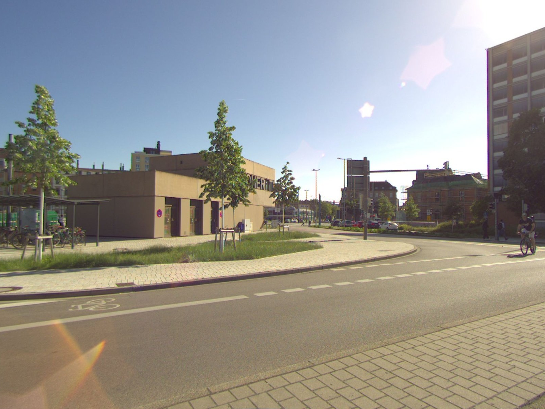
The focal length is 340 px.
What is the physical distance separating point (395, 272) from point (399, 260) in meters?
2.94

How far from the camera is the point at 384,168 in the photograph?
88.8 ft

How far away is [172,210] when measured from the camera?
2531 cm

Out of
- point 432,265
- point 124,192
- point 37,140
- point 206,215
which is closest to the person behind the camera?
point 432,265

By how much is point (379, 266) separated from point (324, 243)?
888 cm

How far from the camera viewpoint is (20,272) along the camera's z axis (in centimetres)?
883

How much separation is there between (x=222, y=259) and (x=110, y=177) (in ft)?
56.4

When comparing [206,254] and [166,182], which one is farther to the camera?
[166,182]

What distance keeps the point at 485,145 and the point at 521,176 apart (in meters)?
31.4

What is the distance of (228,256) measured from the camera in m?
12.0

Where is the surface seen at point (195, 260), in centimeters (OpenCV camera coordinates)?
(-263, 181, 1122)

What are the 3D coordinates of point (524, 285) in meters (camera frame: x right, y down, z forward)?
(5.20, 1.62, 7.11)

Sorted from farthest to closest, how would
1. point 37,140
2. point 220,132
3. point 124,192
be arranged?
point 124,192 > point 220,132 > point 37,140

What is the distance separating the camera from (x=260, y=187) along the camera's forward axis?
39.3 meters

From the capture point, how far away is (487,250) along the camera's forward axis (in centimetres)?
1553

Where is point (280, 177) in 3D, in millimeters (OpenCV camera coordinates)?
(624, -2106, 26845)

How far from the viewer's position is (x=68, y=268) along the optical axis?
935 centimetres

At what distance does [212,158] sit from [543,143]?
46.1 metres

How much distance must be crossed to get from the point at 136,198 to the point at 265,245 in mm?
12140

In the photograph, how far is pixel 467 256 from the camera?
42.3 ft

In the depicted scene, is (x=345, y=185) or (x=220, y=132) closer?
(x=220, y=132)

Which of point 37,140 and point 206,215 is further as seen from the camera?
point 206,215

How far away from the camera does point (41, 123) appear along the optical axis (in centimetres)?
1112
